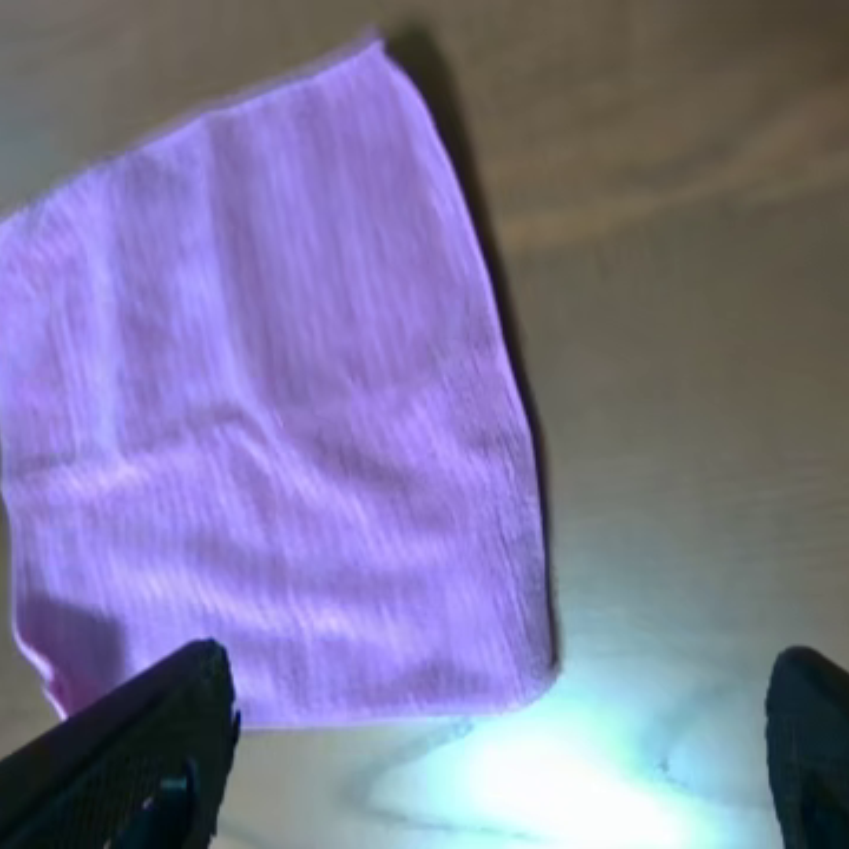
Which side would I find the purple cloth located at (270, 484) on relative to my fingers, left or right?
Left.

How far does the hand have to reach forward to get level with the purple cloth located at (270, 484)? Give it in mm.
241mm.

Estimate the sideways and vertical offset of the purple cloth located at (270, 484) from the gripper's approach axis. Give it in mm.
Left by 107mm and down by 105mm.

